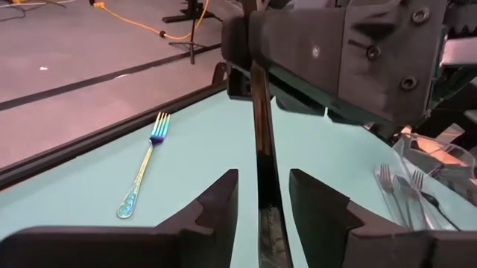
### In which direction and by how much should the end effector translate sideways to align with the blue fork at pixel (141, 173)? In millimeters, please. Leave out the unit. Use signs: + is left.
+170

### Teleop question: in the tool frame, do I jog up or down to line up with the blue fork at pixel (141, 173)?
down

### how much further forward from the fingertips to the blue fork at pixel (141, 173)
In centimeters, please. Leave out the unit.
24.3

